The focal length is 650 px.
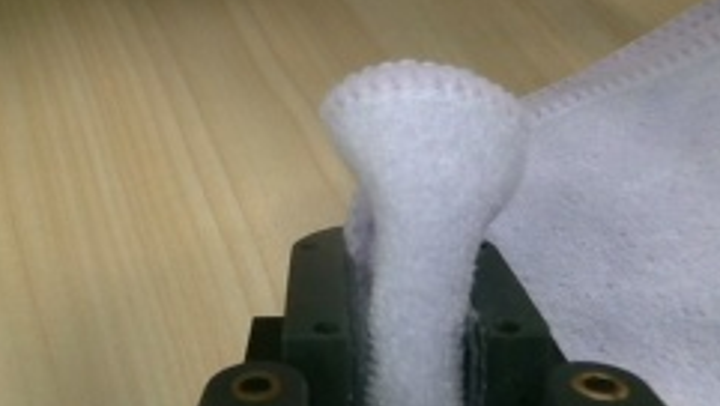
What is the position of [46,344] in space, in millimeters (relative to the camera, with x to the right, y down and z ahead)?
(-64, 29, 127)

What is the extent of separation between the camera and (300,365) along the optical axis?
0.076 meters

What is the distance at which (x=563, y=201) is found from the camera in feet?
0.415

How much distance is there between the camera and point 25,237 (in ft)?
0.470

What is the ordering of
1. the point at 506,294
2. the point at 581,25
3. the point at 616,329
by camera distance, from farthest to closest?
the point at 581,25, the point at 616,329, the point at 506,294

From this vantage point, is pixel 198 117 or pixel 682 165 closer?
pixel 682 165

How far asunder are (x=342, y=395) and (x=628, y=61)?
0.103 meters

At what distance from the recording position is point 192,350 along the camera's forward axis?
12.1 cm

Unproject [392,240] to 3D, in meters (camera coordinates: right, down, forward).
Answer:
(0.004, 0.005, 0.091)

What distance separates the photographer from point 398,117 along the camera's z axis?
9.7cm

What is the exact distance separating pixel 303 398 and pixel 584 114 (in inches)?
3.73

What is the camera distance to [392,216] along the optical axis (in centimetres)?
9.2

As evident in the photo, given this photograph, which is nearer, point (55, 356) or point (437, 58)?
point (55, 356)

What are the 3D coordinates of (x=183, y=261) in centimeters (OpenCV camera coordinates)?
(-3.7, 1.2, 13.3)

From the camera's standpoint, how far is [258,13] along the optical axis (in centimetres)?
17.1

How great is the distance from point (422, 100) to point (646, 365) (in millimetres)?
58

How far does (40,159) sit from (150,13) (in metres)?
0.052

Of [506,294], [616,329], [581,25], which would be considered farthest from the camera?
[581,25]

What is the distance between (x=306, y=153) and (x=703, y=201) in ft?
0.257

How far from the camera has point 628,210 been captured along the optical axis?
0.403ft

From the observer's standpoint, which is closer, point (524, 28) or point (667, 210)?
point (667, 210)

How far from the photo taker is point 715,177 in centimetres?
12.4

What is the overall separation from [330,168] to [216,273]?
33mm
